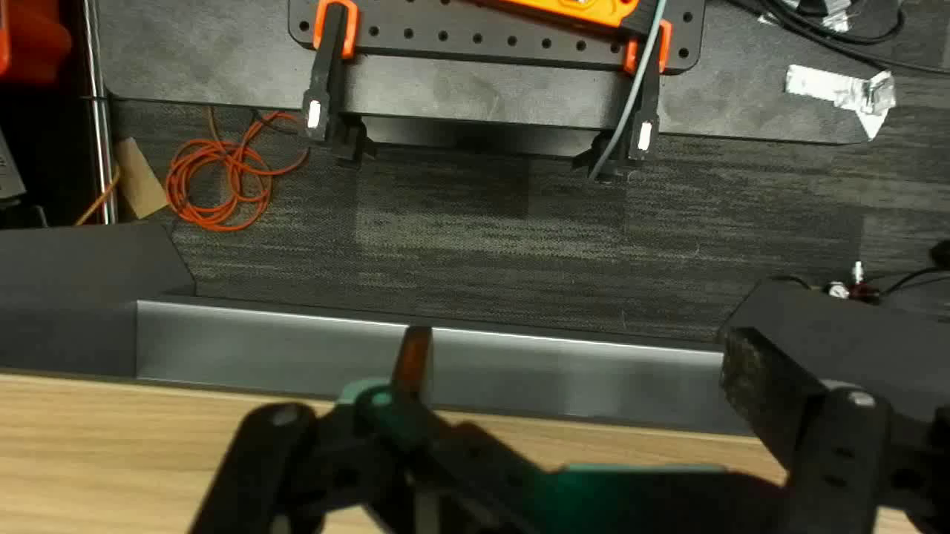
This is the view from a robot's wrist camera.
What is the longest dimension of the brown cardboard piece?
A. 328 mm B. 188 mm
B
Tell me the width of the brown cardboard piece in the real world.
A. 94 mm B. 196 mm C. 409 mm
A
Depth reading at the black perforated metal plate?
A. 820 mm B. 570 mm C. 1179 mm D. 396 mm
D
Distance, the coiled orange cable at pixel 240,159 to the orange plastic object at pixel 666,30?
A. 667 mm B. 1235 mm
B
